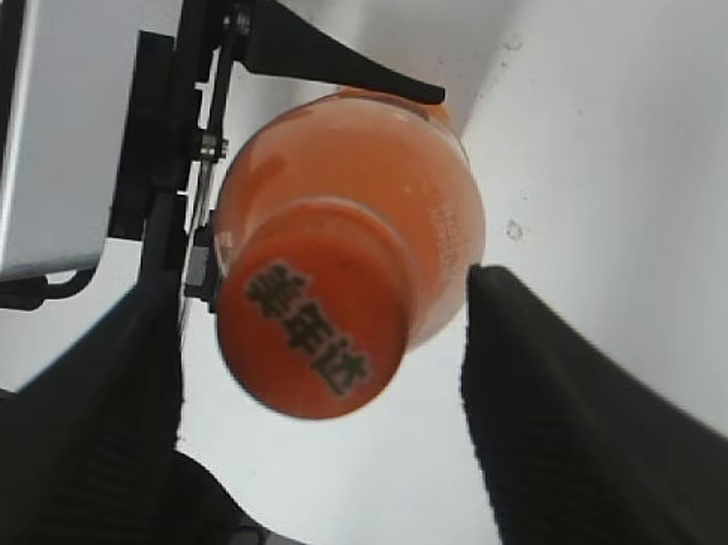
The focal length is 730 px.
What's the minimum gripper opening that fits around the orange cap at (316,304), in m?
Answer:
0.029 metres
